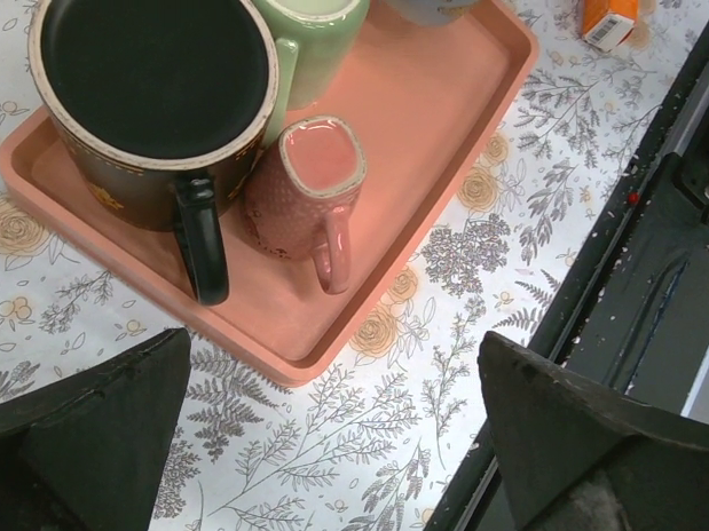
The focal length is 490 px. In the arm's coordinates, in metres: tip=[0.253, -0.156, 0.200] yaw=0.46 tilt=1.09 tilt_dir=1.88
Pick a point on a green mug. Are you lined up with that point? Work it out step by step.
Green mug: pixel (313, 25)
Going straight down, the gripper lands at: (262, 360)
Offset right in the picture ≈ 0.011 m
Offset up in the picture ≈ 0.172 m
Picture right, in the arm's axes = (cos(yaw), sin(yaw)) = (cos(0.46), sin(0.46)) = (0.896, 0.444)
Picture up, in the arm's axes = (-sin(yaw), cos(yaw)) = (-0.444, 0.896)
Move = offset right · picture right + offset up · picture up = 0.011 · (0.896, 0.444) + 0.172 · (-0.444, 0.896) = (-0.067, 0.159) m
Target = tip + move = (0.253, -0.156) + (-0.067, 0.159) = (0.186, 0.003) m
Length of the move = √((-0.067)² + 0.159²) = 0.173 m
Lined up (within 0.02 m)? 0.173 ≥ 0.02, so no
